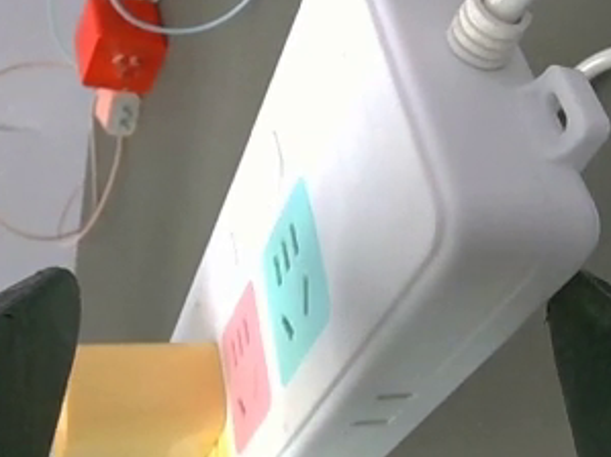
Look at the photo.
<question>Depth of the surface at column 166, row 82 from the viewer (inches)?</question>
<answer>I'd estimate 26.3 in.</answer>
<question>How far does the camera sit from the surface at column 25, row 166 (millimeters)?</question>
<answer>Approximately 916 mm.</answer>
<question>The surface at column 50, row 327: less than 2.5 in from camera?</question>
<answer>no</answer>
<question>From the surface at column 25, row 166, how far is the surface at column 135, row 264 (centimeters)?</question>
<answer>Best guess: 27.9 cm.</answer>
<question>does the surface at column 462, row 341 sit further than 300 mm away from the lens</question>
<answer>no</answer>
